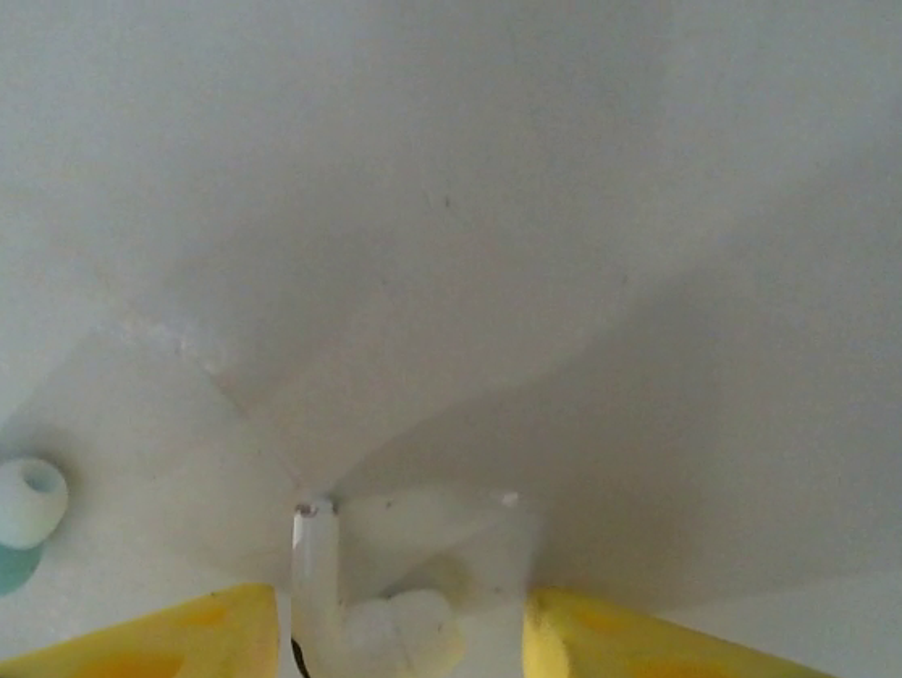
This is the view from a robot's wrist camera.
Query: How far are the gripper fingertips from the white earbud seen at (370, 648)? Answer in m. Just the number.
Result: 0.008
